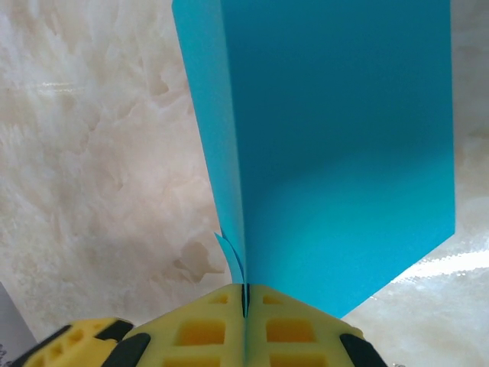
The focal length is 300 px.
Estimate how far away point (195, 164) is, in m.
0.167
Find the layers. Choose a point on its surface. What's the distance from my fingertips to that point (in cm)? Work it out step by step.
Where the fingertips would meet: pixel (246, 300), depth: about 9.3 cm
Layers: pixel (344, 153), depth: about 11.2 cm
Ahead = object depth - fingertip depth = 11.2 - 9.3 = 1.9 cm
Right of the fingertips: about 3.7 cm
Down from the fingertips: about -4.8 cm
Total distance = sqrt(ahead^2 + right^2 + down^2) = sqrt(1.9^2 + 3.7^2 + (-4.8)^2) = 6.4 cm
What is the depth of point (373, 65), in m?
0.097
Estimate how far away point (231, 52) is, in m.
0.116
